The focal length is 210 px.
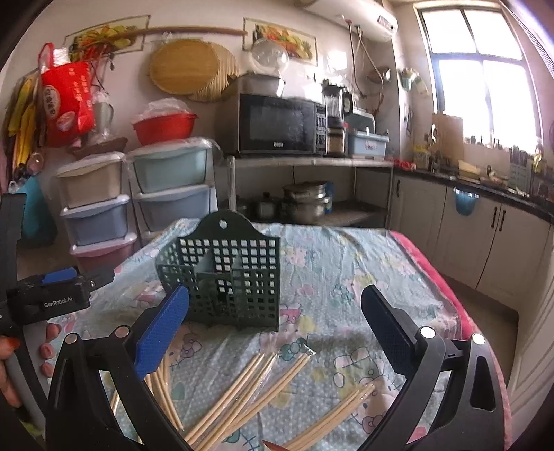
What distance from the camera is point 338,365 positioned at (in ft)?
0.723

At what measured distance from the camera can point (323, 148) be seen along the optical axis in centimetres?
99.3

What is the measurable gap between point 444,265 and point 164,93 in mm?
1964

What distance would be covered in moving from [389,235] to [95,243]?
1096mm

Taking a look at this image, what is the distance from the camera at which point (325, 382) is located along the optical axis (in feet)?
0.657

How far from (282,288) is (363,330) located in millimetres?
172

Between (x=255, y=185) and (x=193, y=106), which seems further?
(x=255, y=185)

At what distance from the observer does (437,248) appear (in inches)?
44.06

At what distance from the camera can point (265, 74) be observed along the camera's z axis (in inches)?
28.09

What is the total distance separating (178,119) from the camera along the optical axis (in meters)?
0.671

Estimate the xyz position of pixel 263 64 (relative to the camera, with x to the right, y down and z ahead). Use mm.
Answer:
(-70, -995, 1014)

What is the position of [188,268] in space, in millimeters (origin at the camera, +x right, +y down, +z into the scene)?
(-113, 53, 260)

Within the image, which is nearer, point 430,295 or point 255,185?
point 430,295

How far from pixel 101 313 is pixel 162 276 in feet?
0.609

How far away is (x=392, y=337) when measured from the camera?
7.0cm

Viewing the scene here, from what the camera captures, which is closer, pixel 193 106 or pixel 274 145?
pixel 274 145

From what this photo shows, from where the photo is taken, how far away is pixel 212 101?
37.80 inches
